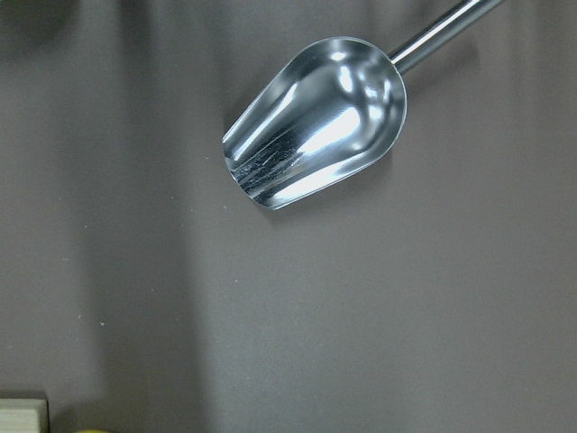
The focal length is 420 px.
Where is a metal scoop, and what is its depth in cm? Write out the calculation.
Pixel: (327, 117)
Edge pixels: (319, 41), (402, 124)
Size in the image = √((402 - 319)² + (124 - 41)²) = 117 px
True size ≈ 8.6 cm
Distance = focal length × true size / size in the image = 420 × 8.6 / 117 = 30.9 cm
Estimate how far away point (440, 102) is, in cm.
35.0
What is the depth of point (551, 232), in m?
0.367
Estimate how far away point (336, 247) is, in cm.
35.7
